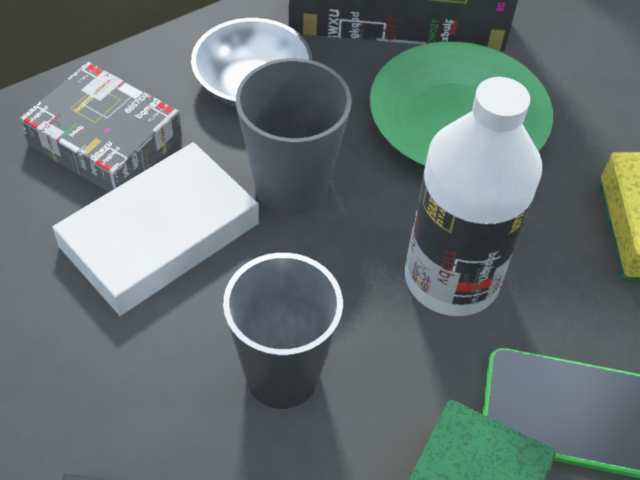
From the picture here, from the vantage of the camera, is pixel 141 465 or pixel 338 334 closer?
pixel 141 465

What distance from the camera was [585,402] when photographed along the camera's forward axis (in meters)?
0.593

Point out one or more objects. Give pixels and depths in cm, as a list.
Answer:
- box (156, 227): 64.0 cm
- bottle (473, 202): 53.6 cm

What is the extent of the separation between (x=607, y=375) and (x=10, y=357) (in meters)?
0.395

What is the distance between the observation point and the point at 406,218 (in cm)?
68.5

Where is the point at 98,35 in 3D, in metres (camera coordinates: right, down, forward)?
(-0.257, -0.238, 1.062)

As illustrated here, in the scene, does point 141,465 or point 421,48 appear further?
point 421,48

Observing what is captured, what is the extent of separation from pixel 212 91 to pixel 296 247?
14.7 centimetres

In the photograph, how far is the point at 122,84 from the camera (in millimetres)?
713

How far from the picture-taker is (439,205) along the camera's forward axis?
1.825 ft

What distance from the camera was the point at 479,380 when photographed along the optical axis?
608 mm

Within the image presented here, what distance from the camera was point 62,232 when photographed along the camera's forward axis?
63.4 centimetres

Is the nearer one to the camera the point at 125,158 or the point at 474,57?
the point at 125,158

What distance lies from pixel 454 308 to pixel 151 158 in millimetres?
257

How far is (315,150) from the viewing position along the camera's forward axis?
2.013 ft

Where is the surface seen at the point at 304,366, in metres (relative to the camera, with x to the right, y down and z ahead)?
(-0.009, 0.074, 0.534)

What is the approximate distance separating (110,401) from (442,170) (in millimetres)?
258

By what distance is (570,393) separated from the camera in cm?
59.6
